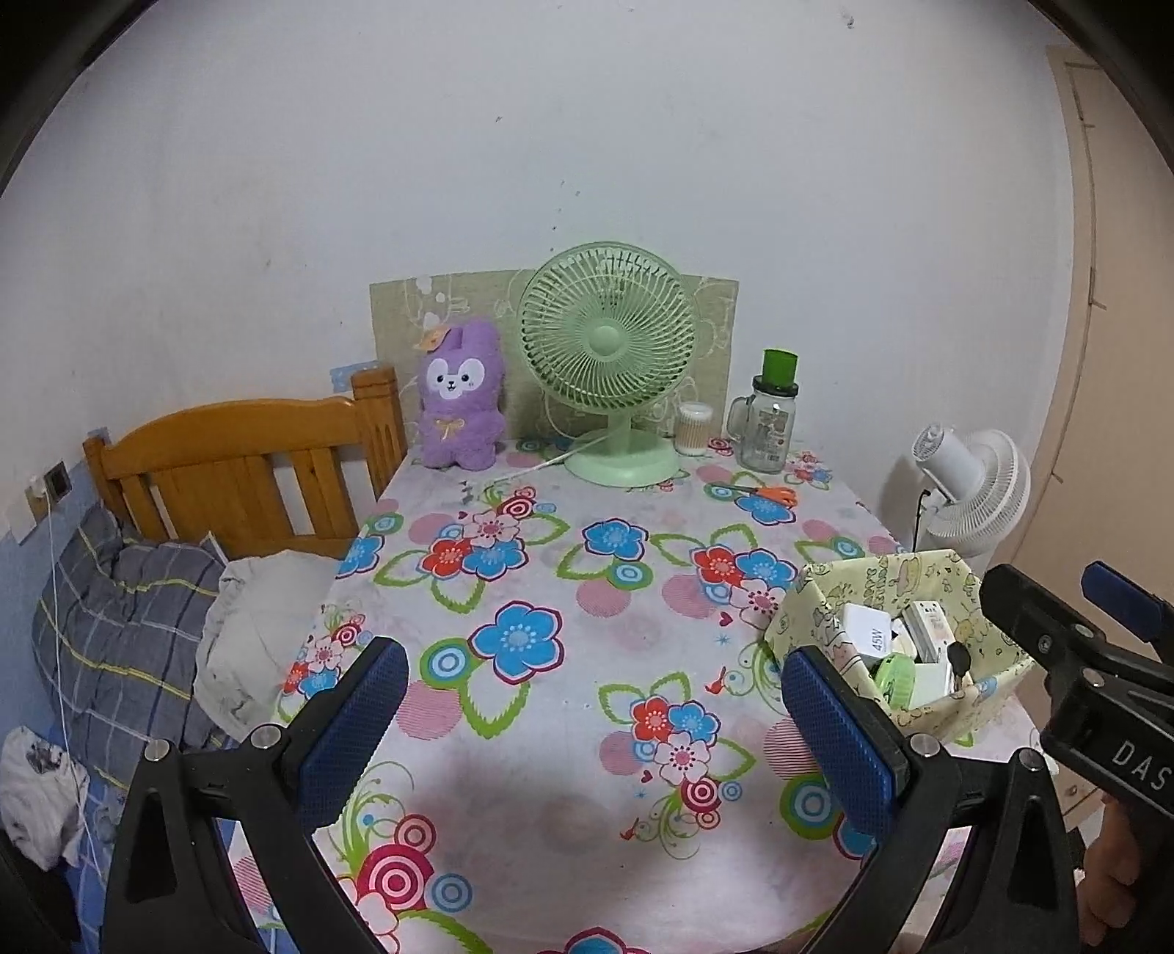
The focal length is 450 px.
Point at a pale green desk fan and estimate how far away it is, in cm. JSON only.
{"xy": [605, 316], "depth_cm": 46.8}
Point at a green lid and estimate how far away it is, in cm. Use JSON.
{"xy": [776, 362], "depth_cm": 59.5}
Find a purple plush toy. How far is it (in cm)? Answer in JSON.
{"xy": [462, 422], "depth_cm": 62.9}
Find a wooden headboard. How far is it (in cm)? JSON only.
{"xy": [205, 459], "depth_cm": 66.2}
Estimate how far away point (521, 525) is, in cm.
54.5
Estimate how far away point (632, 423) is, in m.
0.77
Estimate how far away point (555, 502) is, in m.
0.59
